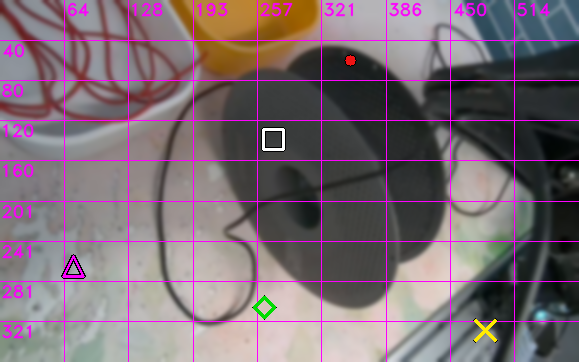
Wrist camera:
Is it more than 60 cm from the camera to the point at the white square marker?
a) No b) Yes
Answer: a) No
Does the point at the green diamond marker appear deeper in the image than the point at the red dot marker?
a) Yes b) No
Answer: a) Yes
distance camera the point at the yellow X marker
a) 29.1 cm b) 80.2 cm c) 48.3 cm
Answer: c) 48.3 cm
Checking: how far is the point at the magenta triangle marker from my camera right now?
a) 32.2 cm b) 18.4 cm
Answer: a) 32.2 cm
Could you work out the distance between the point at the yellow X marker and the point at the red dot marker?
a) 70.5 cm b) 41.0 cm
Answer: b) 41.0 cm
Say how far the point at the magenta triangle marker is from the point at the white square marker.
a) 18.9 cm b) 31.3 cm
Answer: a) 18.9 cm
